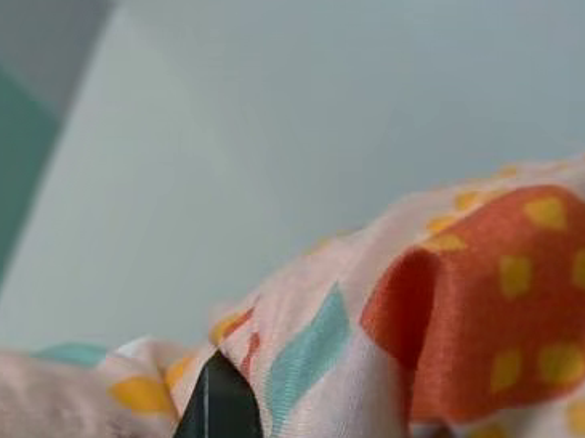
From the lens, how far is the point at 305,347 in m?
0.07

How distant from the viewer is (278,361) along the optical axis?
7.5 centimetres

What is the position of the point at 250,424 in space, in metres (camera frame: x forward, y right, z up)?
(0.074, -0.005, -0.024)

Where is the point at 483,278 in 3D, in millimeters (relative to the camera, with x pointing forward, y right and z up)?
(63, 18, -6)

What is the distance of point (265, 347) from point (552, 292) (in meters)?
0.03

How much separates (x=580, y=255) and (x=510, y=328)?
0.40 inches

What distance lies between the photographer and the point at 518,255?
0.06 m

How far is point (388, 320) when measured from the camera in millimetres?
65

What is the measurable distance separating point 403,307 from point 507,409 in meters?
0.01

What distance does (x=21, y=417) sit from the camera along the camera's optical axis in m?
0.09

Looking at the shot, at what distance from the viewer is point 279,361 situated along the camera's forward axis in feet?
0.24

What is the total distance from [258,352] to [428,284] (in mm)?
27

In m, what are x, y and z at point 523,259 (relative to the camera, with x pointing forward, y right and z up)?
(0.064, 0.021, -0.004)

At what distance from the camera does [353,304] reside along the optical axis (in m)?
0.07

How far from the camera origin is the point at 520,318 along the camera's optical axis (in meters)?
0.06

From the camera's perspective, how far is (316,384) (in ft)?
0.22
